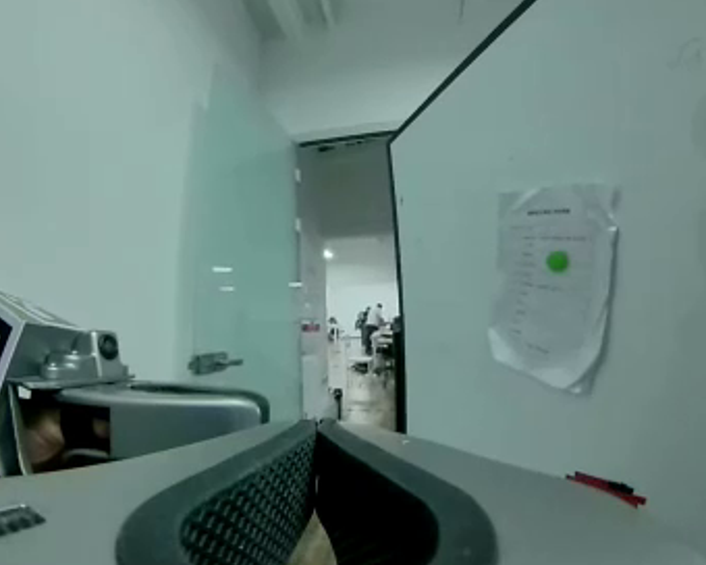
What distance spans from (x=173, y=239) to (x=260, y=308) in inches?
22.27

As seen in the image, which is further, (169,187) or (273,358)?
(273,358)

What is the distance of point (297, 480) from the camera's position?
92mm

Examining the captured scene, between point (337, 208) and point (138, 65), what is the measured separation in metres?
2.559

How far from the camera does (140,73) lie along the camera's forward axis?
957 mm

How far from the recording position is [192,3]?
1.259 metres

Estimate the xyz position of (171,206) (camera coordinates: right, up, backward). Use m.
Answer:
(-0.744, 0.306, -1.137)

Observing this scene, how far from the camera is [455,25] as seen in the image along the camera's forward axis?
6.576 ft

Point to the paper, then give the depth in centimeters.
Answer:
(555, 279), 43.8 centimeters

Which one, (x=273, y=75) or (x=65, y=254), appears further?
(x=273, y=75)

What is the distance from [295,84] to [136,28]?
4.517 ft

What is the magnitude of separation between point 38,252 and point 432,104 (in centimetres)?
113.9

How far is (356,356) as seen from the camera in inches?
131.54

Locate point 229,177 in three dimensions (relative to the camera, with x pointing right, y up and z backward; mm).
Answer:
(-599, 510, -1399)

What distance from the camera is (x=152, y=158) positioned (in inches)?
41.05

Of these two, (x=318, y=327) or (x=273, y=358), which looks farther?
(x=318, y=327)

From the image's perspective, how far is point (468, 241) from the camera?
2.039ft

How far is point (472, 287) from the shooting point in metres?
0.609
